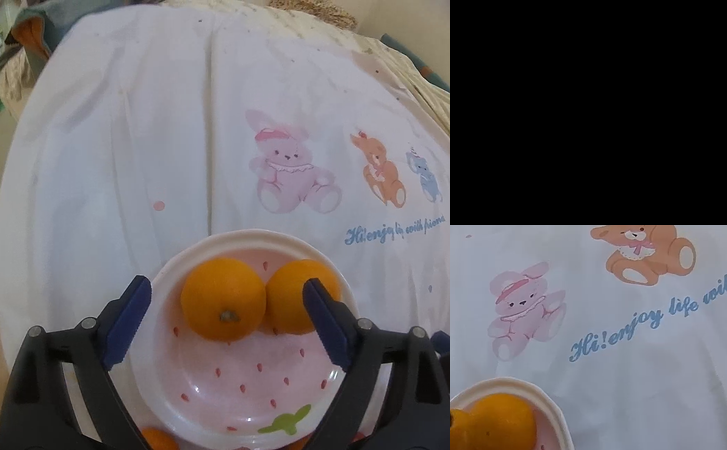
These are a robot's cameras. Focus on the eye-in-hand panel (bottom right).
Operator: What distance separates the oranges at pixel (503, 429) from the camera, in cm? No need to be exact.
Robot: About 19 centimetres
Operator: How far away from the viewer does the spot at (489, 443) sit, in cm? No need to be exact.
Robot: About 19 centimetres
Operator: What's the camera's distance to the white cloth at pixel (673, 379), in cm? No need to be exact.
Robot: About 20 centimetres
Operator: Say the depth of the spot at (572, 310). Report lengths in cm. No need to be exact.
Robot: About 27 centimetres
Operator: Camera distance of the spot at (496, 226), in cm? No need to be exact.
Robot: About 44 centimetres
